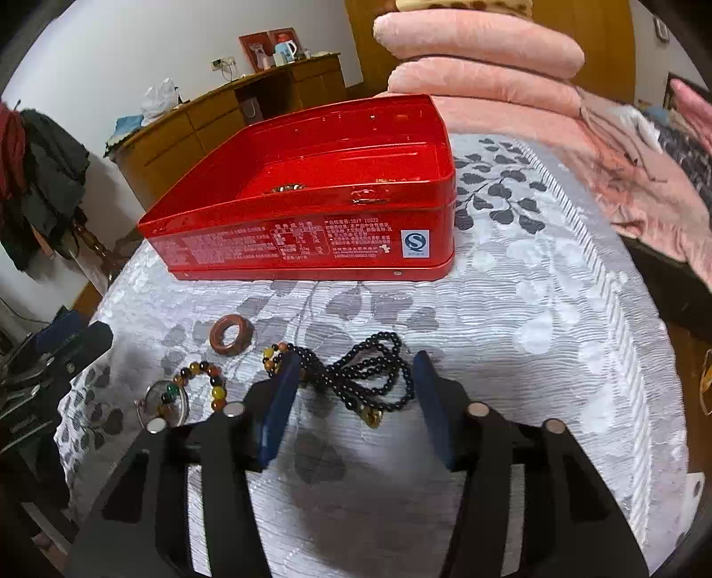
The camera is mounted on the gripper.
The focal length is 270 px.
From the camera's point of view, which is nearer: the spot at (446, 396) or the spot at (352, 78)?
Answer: spot at (446, 396)
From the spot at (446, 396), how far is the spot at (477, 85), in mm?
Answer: 858
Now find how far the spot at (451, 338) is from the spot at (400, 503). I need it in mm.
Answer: 87
